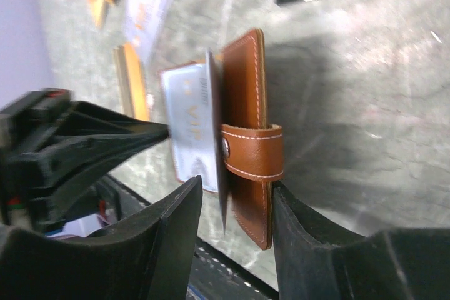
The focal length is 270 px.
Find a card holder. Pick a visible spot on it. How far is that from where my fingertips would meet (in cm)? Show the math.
Where the fingertips would meet: pixel (234, 182), depth ≈ 14.9 cm
Card holder: pixel (254, 152), depth ≈ 12.2 cm
Ahead = object depth - fingertip depth = 12.2 - 14.9 = -2.7 cm
Right of the fingertips ≈ 1.0 cm
Down from the fingertips ≈ -1.7 cm
Straight-line distance = sqrt(ahead^2 + right^2 + down^2) = sqrt((-2.7)^2 + 1.0^2 + (-1.7)^2) = 3.3 cm
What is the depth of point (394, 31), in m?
0.107
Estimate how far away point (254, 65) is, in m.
0.118
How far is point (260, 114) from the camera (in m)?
0.121
